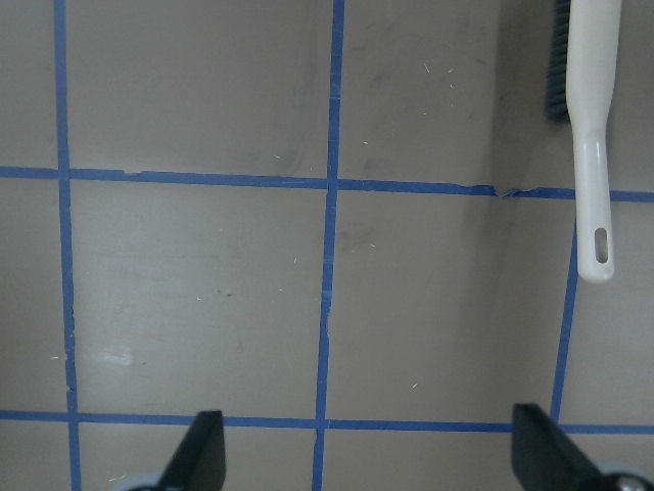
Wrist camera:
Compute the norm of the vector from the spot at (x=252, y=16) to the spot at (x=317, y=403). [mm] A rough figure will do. Measured point to point, the spot at (x=252, y=16) and the spot at (x=317, y=403) are 366 mm apart.
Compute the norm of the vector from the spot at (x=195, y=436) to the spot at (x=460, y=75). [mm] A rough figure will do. Measured point to point, the spot at (x=195, y=436) and the spot at (x=460, y=75) are 393 mm apart.
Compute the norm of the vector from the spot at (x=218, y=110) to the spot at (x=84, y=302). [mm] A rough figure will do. Measured point to point, the spot at (x=218, y=110) and the spot at (x=84, y=302) are 221 mm apart.
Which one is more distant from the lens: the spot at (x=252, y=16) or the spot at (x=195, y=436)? Ranking the spot at (x=252, y=16) and the spot at (x=195, y=436) by depth, the farther comes out as the spot at (x=252, y=16).
